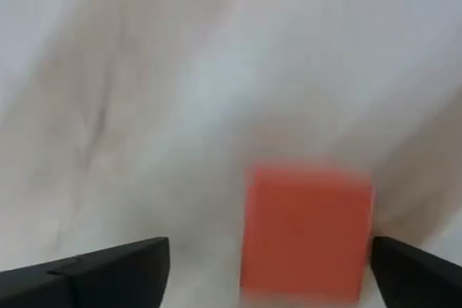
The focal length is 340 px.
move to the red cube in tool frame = Right 1 centimeter; up 1 centimeter; back 1 centimeter.
